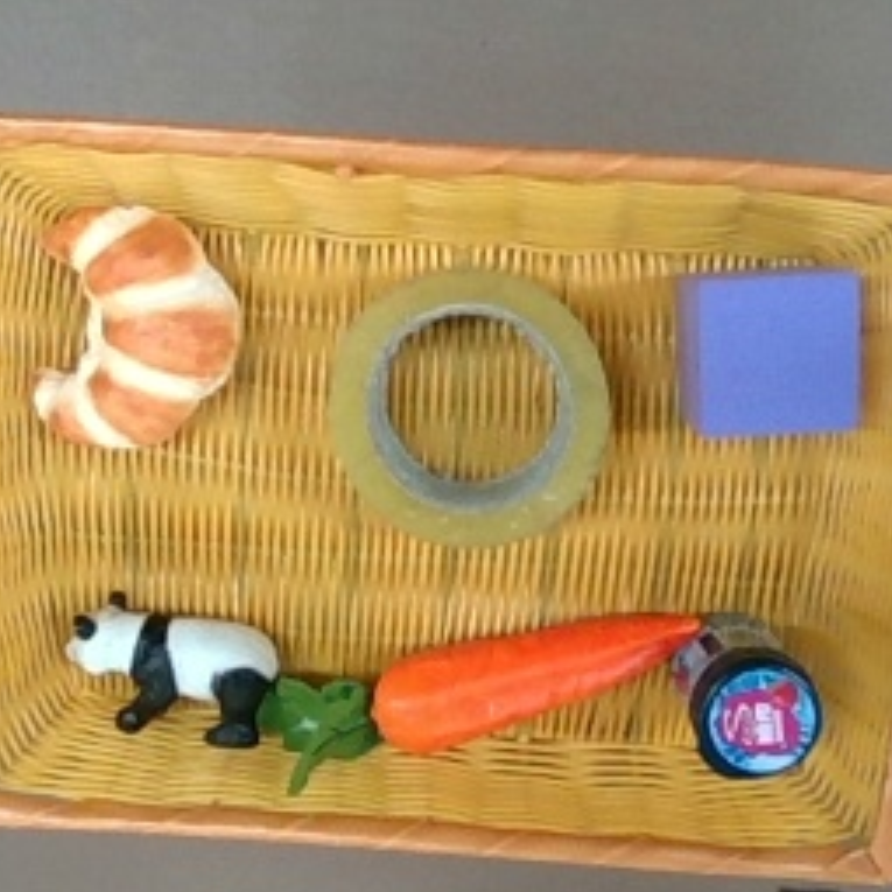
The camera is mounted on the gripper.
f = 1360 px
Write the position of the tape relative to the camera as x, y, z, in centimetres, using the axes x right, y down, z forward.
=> (-0.2, 2.1, 54.6)
